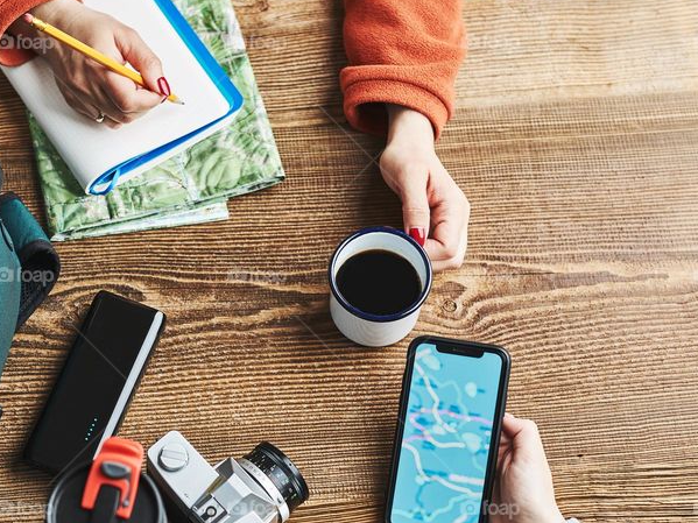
Query: Estimate the actual length of the black power bank.
Result: It's about 14.4 centimetres long.
Query: What is the depth value of the smartphone at (x=446, y=439)?
Result: It's about 83.1 centimetres away.
Query: Tell me which of the film camera and the white notebook page is more distant from the lens.
Result: The farther one is the white notebook page.
Query: How wide does the yellow pencil at (x=92, y=54) measure?
Result: roughly 0.7 centimetres
